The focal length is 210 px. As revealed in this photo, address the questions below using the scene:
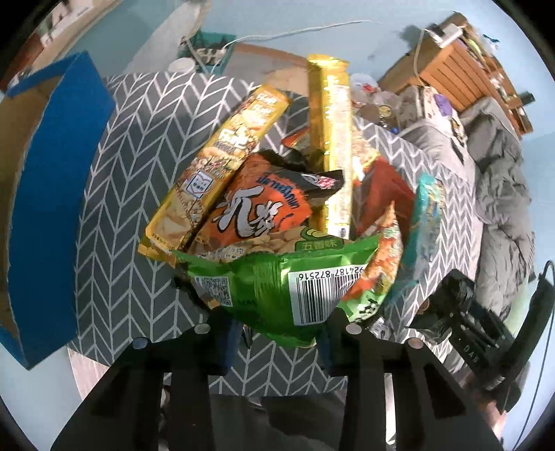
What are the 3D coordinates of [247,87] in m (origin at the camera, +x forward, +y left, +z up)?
(0.223, 0.037, 0.185)

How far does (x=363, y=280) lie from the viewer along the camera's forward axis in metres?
0.190

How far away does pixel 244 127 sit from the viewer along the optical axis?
7.57 inches

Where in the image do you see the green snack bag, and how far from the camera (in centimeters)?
(278, 288), 7.7 centimeters

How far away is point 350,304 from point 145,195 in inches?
9.14

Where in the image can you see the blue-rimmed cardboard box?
(45,180)

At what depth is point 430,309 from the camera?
0.593 feet

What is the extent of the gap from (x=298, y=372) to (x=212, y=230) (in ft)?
0.649

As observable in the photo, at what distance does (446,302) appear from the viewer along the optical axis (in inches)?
6.52

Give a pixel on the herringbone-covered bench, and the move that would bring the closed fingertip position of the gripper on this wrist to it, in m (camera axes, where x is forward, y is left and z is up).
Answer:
(114,208), offset (0.052, 0.175, 0.061)

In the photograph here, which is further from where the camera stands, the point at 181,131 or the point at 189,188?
the point at 181,131

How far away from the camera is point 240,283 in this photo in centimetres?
7.9

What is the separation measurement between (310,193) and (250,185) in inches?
1.82

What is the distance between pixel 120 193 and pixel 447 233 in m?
0.499

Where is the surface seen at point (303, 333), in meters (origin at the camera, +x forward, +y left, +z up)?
(0.086, -0.012, -0.044)

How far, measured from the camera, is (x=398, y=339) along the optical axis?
257 millimetres

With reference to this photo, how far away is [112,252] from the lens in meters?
0.179

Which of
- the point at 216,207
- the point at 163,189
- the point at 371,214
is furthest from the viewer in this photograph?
the point at 371,214

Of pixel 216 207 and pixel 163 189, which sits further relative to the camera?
pixel 163 189

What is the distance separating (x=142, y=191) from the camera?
0.191 meters
